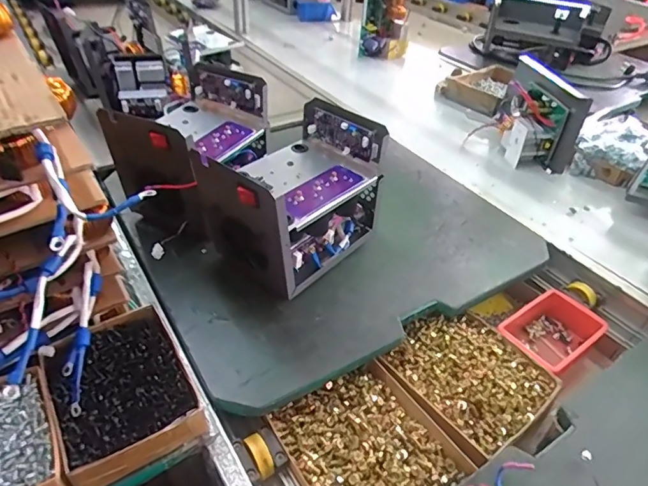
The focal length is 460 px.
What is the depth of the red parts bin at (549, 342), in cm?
69.6
